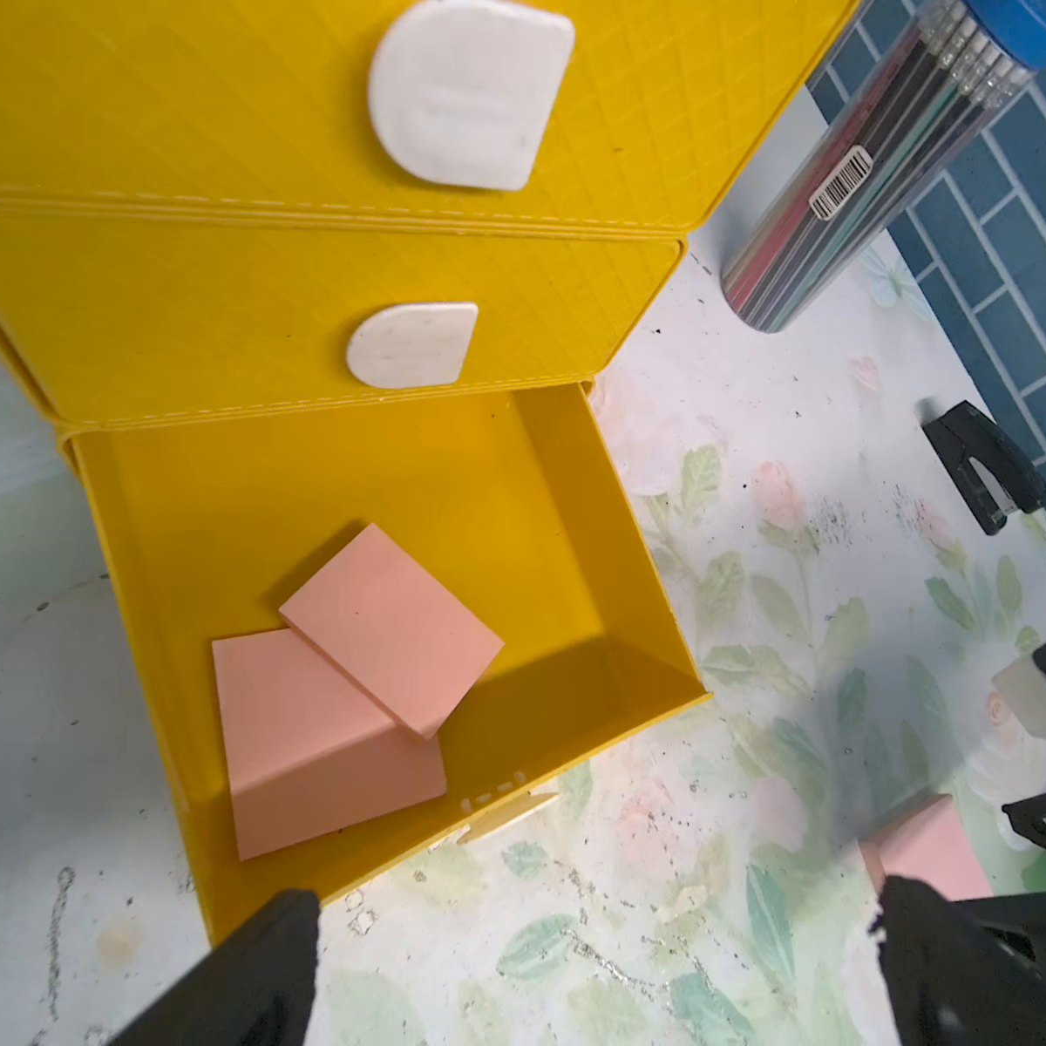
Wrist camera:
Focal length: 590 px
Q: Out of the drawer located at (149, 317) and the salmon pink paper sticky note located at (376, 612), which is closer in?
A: The drawer
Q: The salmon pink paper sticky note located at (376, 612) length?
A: Approx. 3.0 inches
